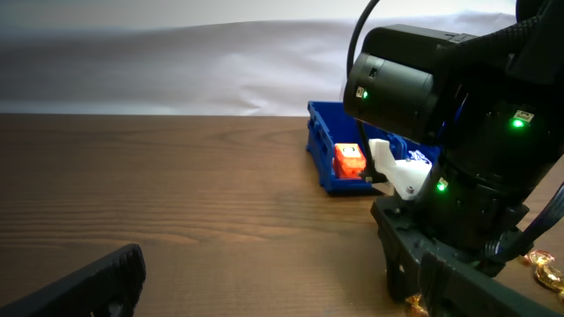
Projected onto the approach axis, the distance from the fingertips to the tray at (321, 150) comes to 30.8 centimetres.
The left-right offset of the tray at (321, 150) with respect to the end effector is 4.7 centimetres to the right.
